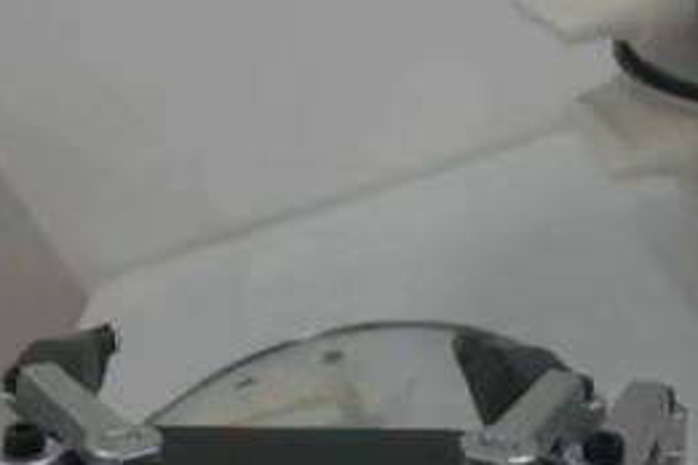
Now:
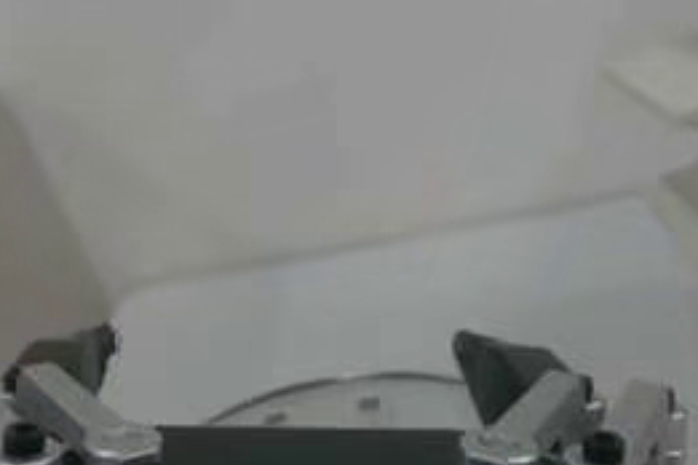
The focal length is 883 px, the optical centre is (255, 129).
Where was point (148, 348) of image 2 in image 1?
[122, 335]
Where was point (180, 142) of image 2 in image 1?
[131, 130]
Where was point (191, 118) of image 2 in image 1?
[138, 105]
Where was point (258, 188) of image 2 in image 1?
[213, 165]
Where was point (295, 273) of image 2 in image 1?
[259, 244]
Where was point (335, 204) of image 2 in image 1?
[291, 171]
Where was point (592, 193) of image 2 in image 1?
[538, 128]
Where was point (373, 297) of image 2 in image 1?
[335, 256]
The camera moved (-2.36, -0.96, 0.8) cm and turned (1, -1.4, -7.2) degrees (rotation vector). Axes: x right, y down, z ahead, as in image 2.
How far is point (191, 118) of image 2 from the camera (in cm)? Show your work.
Match in image 1: (138, 105)
Lens distortion: small
Without the rotation = (138, 105) rotated by (-1, 1.4, 7.2) degrees = (163, 107)
Parallax in x = 163 - 191 = -28 px
Pixels from centre = 163 - 255 = -92 px
Depth = (focal length · move right - pixels from centre · move ahead) / parallax = (883 · (-2.36) - (-92) · 0.8) / (-28) = (-2083.88 - (-73.6)) / (-28) = -2010.28 / (-28) = 71.8 cm
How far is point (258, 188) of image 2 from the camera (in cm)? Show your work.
Match in image 1: (213, 165)
Lens distortion: small
Without the rotation = (213, 165) rotated by (-1, 1.4, 7.2) degrees = (229, 176)
Parallax in x = 229 - 258 = -29 px
Pixels from centre = 229 - 255 = -26 px
Depth = (focal length · move right - pixels from centre · move ahead) / parallax = (883 · (-2.36) - (-26) · 0.8) / (-29) = (-2083.88 - (-20.8)) / (-29) = -2063.08 / (-29) = 71.1 cm
